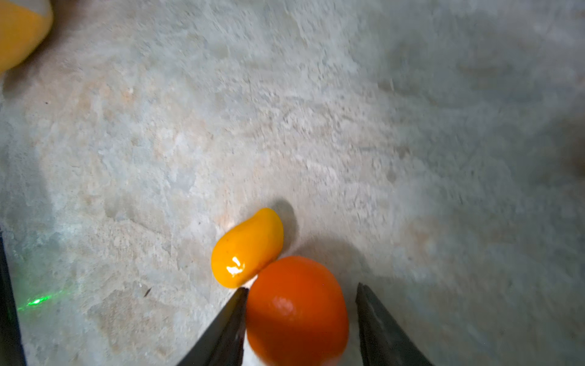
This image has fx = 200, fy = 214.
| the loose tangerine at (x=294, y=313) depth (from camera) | 7.4 cm |
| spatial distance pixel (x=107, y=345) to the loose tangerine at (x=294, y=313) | 13.2 cm |
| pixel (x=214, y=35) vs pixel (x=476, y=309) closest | pixel (x=476, y=309) |
